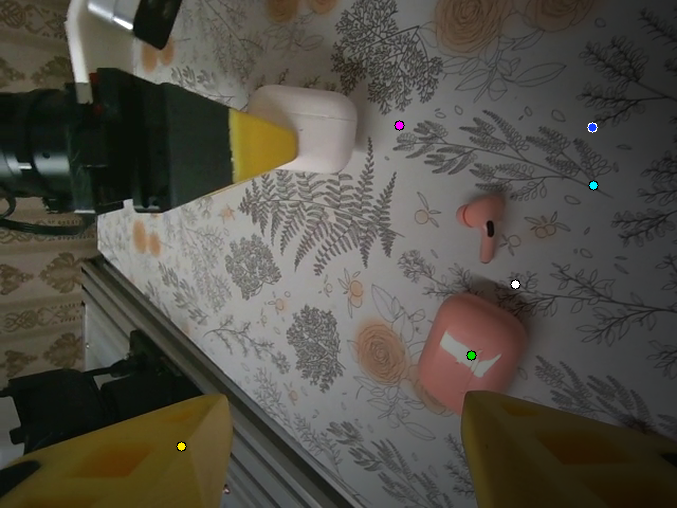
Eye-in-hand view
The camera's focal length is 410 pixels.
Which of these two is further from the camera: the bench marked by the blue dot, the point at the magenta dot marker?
Looking at the bench marked by the blue dot and the point at the magenta dot marker, the one further back is the point at the magenta dot marker.
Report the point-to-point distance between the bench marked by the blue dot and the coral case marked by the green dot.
The direct distance between the bench marked by the blue dot and the coral case marked by the green dot works out to 0.112 m.
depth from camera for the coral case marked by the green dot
From the lens, the coral case marked by the green dot is about 0.194 m away.
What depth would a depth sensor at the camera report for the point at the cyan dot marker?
The photo places the point at the cyan dot marker at a depth of 0.172 m.
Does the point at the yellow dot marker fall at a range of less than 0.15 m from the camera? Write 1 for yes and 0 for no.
1
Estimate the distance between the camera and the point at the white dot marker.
The camera is separated from the point at the white dot marker by 0.198 m.
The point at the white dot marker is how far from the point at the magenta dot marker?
The segment joining the point at the magenta dot marker and the point at the white dot marker has a length of 0.107 m.
